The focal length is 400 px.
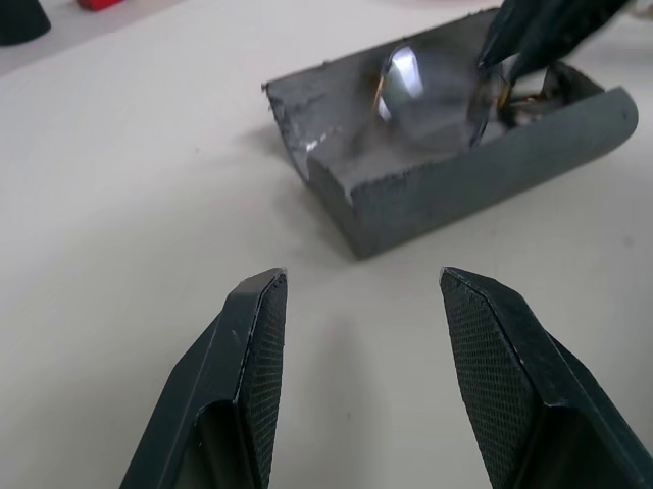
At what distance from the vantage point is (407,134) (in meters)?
0.222

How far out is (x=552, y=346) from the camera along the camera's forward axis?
0.066 metres

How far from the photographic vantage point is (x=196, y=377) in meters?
0.063

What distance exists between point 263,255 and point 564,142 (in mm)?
151

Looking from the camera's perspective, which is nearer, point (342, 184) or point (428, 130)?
point (342, 184)

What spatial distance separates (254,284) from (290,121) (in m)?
0.165

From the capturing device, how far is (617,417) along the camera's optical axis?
5.8 centimetres

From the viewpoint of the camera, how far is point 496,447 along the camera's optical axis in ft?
0.235

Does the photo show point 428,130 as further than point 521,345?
Yes

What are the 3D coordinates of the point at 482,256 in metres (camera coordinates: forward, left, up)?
(0.174, -0.067, -0.004)

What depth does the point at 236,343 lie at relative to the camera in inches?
2.66

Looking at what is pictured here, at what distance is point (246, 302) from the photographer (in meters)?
0.077

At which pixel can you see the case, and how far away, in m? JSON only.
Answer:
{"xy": [449, 195], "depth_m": 0.177}

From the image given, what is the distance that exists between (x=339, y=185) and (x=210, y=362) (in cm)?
11.2

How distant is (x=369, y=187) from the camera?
15.9cm

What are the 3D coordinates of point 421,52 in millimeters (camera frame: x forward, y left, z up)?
(226, -53, 111)

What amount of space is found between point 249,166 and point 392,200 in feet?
0.336

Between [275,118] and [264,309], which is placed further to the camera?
[275,118]
